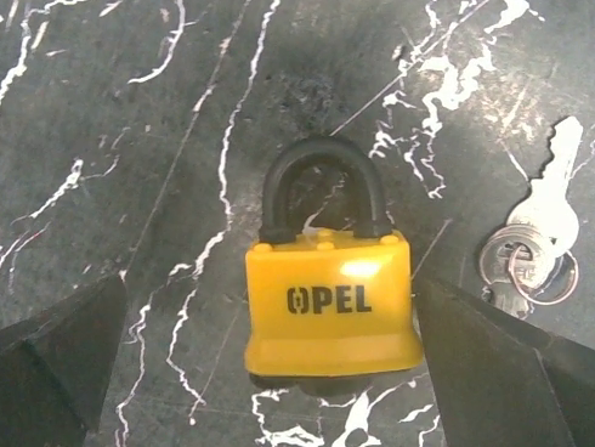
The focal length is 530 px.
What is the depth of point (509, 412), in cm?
9.2
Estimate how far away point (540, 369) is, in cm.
8.1
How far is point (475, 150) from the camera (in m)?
0.148
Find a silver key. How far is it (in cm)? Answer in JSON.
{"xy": [547, 213], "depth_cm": 14.8}
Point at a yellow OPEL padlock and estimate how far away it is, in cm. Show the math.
Position in the image: (328, 276)
Opposite edges: (317, 136), (335, 376)
Size in the image = √((335 - 317)² + (376 - 136)²) = 241 px
True size ≈ 6.4 cm
Depth = focal length · true size / size in the image = 530 · 6.4 / 241 = 14.1 cm
